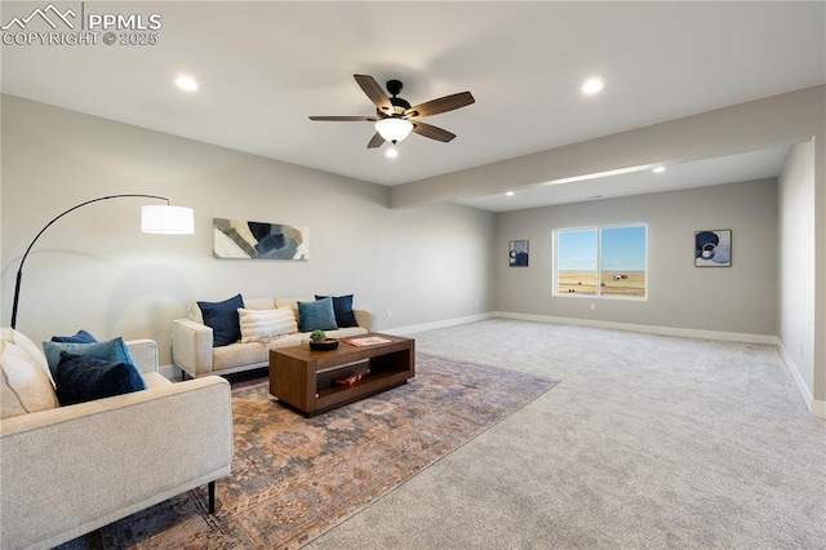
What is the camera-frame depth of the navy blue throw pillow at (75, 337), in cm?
211.9
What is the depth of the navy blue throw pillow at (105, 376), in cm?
149.0
